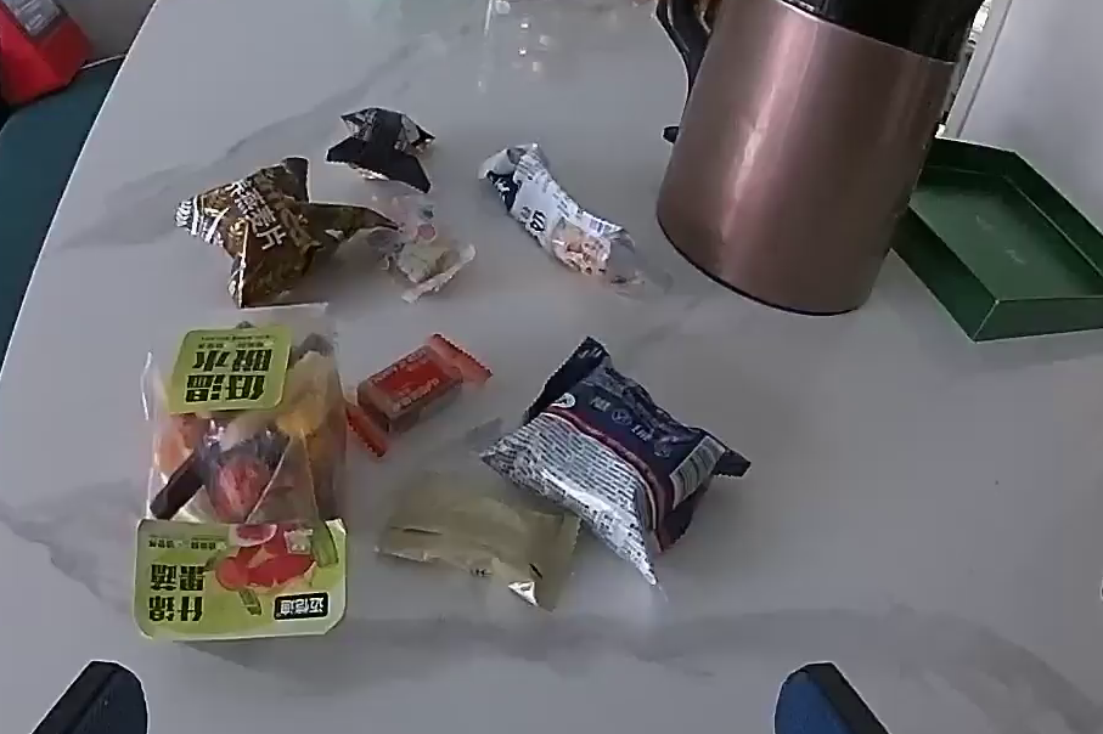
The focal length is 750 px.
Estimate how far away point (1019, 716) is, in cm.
23.5
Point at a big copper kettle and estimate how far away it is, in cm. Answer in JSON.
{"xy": [804, 122], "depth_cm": 30.7}
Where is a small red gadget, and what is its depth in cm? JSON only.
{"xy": [28, 30], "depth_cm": 70.0}
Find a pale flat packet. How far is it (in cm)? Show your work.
Pixel: (482, 541)
Edges: (396, 495), (573, 554)
Apparent size = sqrt((573 - 396)**2 + (554 - 495)**2) = 187 px
Actual size ~ 6.9 cm
Depth = focal length * actual size / apparent size = 750 * 6.9 / 187 = 27.7 cm
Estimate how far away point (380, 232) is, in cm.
37.2
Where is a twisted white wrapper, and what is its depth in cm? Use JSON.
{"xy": [555, 219], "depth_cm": 37.9}
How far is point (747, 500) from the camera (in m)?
0.296
